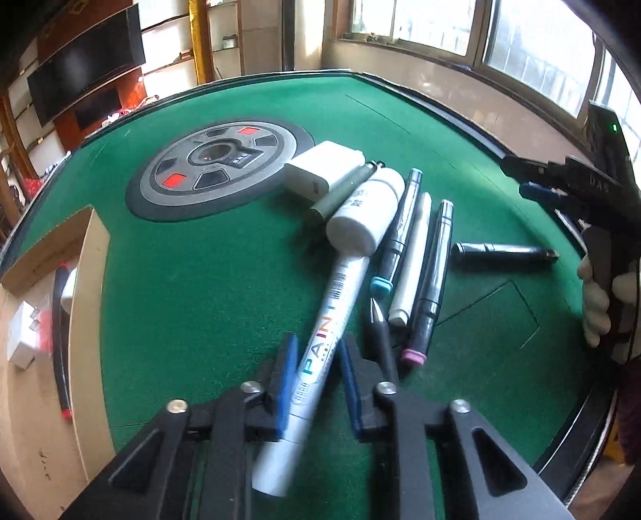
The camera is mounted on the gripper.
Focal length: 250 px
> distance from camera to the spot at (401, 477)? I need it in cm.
4.1 cm
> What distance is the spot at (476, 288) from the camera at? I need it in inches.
6.3 in
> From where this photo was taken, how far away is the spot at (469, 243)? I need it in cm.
16.9 cm
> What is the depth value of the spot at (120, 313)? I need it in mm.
139 mm
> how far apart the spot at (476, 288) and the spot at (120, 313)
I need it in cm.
26.9 cm
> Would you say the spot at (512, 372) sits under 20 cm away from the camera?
yes
